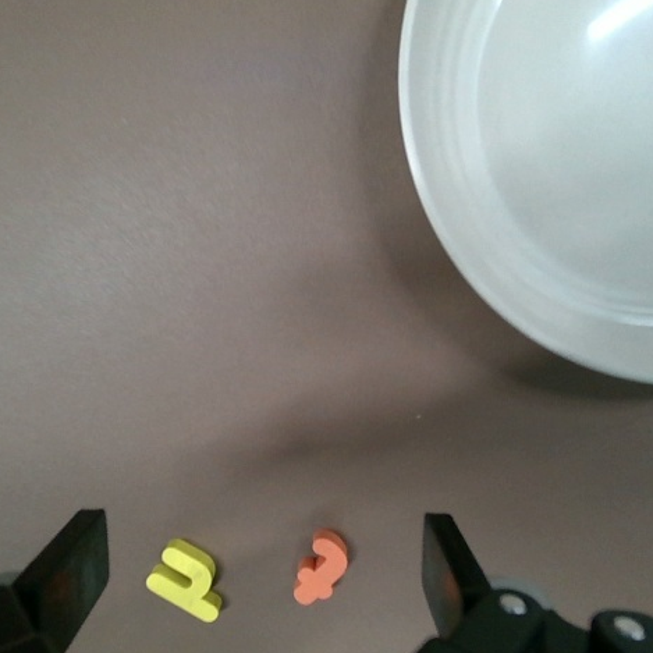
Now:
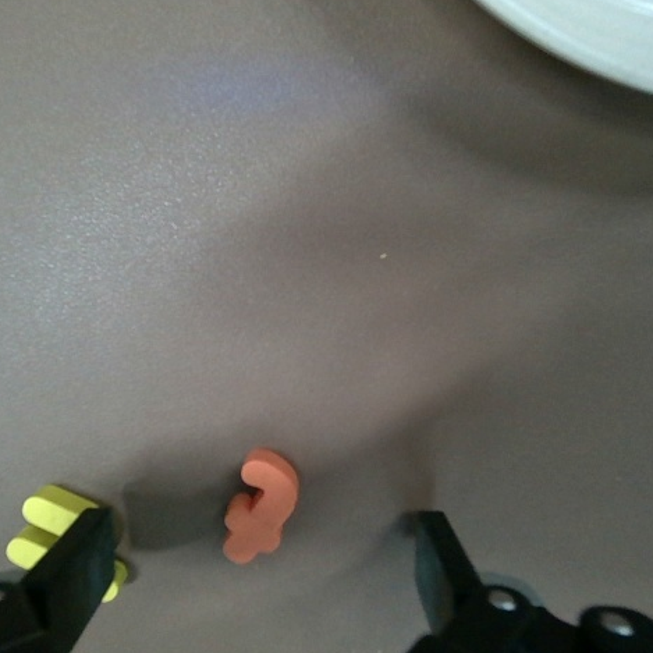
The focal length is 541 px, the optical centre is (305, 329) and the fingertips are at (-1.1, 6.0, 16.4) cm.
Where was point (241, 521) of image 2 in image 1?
[308, 576]
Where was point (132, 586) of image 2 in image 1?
[225, 612]
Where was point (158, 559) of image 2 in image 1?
[245, 595]
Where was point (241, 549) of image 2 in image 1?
[306, 594]
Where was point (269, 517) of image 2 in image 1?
[327, 575]
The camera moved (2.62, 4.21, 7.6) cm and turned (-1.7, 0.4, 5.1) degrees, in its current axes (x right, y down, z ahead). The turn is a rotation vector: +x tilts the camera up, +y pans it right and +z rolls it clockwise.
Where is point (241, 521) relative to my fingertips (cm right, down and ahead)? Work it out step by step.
In image 1: (308, 576)
Lens distortion: small
Corrected for the turn = (308, 576) rotated by (1.7, -0.4, -5.1) degrees = (325, 556)
Shift in x = 325 − 241 = 84 px
Pixels from centre = 325 − 305 = 20 px
Depth = (focal length × move right − pixels from centre × move ahead) / shift = (541 × 2.62 − 20 × 7.6) / 84 = (1417.42 − 152) / 84 = 1265.42 / 84 = 15.1 cm
Right of the camera = (x − centre x) × depth / focal length = (241 − 305) × 15.1 / 541 = -1.8 cm
Down from the camera = (y − centre y) × depth / focal length = (521 − 329) × 15.1 / 541 = 5.4 cm
From the fingertips = (right, down, depth) − fingertips = (-1.8, 5.4, 15.1) − (-1.1, 6.0, 16.4) = (-0.7, -0.6, -1.3) cm
Would closing now pinch that exact spot? yes
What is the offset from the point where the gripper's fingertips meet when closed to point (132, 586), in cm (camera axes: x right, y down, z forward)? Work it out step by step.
In image 1: (225, 612)
Lens distortion: small
Corrected for the turn = (225, 612) rotated by (1.7, -0.4, -5.1) degrees = (247, 598)
Shift in x = 247 − 132 = 115 px
Pixels from centre = 247 − 305 = -58 px
Depth = (focal length × move right − pixels from centre × move ahead) / shift = (541 × 2.62 − (-58) × 7.6) / 115 = (1417.42 − (-440.8)) / 115 = 1858.22 / 115 = 16.2 cm
Right of the camera = (x − centre x) × depth / focal length = (132 − 305) × 16.2 / 541 = -5.2 cm
Down from the camera = (y − centre y) × depth / focal length = (586 − 329) × 16.2 / 541 = 7.7 cm
From the fingertips = (right, down, depth) − fingertips = (-5.2, 7.7, 16.2) − (-1.1, 6.0, 16.4) = (-4.1, 1.7, -0.2) cm
Would closing now pinch that exact spot? maybe
